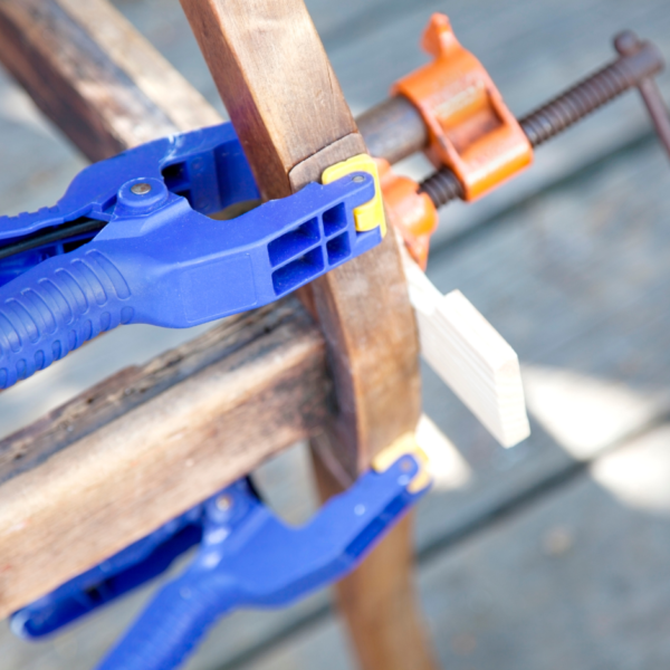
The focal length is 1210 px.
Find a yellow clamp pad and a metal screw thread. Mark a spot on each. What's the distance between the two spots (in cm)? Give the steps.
Yellow clamp pad: at (373, 206), depth ~ 49.0 cm
Metal screw thread: at (566, 107), depth ~ 59.3 cm
Difference across the image ~ 11.4 cm
Depth difference = 59.3 - 49.0 = 10.3 cm
Distance = sqrt(difference across the image**2 + depth difference**2) = sqrt(11.4**2 + 10.3**2) = 15.4 cm
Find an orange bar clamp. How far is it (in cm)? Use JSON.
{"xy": [453, 134], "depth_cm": 57.1}
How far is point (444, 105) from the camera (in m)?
0.562
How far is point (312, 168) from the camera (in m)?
0.489
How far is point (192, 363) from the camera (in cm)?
54.3
